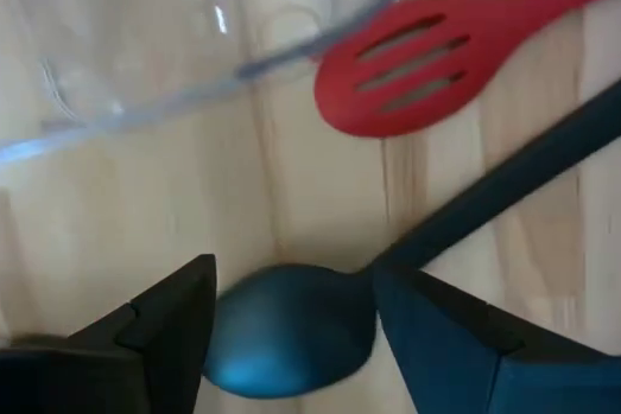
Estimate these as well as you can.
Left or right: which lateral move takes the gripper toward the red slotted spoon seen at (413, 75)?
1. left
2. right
2
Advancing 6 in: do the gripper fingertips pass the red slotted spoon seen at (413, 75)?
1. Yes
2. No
1
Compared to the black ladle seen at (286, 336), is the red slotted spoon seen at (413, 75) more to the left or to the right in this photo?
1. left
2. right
2
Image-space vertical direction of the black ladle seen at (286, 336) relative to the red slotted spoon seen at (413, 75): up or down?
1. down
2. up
1
